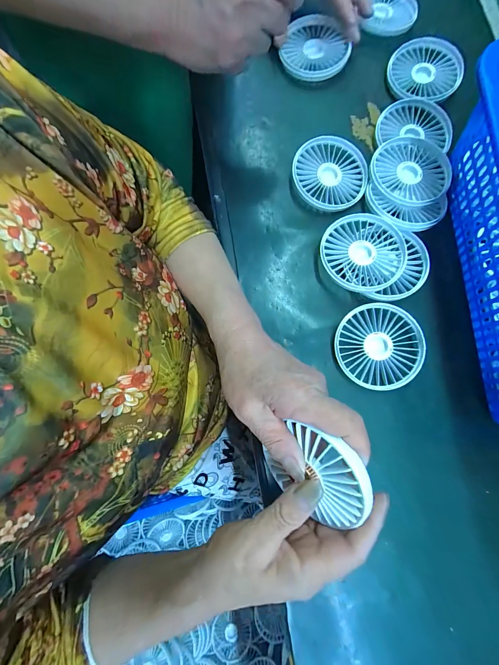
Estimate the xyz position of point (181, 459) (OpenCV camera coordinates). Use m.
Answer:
(-0.080, 0.149, 0.348)

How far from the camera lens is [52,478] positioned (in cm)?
18.7

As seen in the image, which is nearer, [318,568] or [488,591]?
[318,568]

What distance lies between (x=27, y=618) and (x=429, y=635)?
33.5 centimetres

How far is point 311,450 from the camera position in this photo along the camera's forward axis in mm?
203

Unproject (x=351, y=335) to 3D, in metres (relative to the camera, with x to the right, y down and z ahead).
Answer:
(0.109, 0.004, 0.316)

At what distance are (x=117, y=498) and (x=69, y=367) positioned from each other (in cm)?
11.5

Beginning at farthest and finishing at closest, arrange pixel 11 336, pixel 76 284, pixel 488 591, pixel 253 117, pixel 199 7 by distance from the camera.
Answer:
pixel 253 117, pixel 488 591, pixel 199 7, pixel 76 284, pixel 11 336

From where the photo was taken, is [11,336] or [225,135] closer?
[11,336]

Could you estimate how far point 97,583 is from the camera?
0.870ft

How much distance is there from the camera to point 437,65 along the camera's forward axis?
14.79 inches

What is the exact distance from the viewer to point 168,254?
0.887ft

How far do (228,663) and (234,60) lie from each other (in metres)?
1.005

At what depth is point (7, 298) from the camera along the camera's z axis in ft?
0.470

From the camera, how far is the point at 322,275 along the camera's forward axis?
1.105 ft

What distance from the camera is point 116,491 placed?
8.72 inches

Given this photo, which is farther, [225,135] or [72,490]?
[225,135]

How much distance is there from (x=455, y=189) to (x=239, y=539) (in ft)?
1.315

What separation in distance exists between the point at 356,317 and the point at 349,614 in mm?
279

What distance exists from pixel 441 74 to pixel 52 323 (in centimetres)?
52.3

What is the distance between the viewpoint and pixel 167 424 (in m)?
0.253

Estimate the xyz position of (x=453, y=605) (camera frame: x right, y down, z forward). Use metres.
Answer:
(0.184, 0.246, 0.266)

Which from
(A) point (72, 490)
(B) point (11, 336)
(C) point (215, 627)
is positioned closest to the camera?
(B) point (11, 336)
